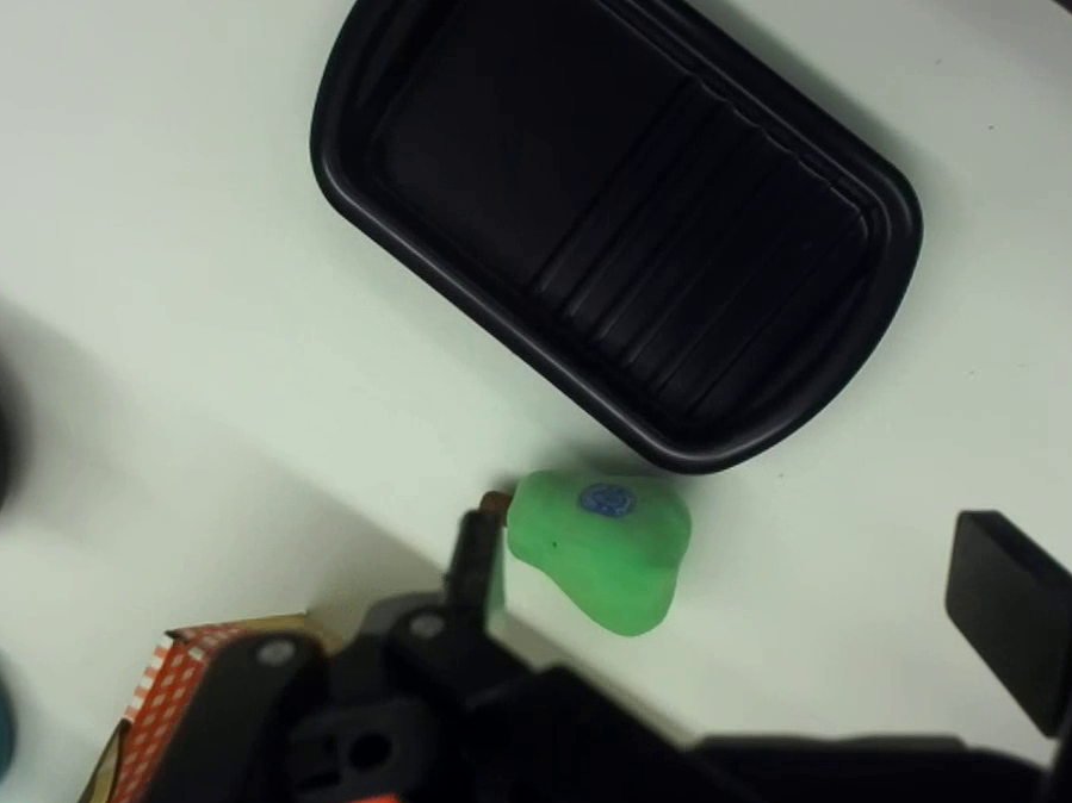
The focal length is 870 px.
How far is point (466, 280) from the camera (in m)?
0.398
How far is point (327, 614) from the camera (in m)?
0.456
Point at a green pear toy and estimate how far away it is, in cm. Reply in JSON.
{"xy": [606, 547], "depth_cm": 36.2}
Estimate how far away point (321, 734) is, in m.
0.109
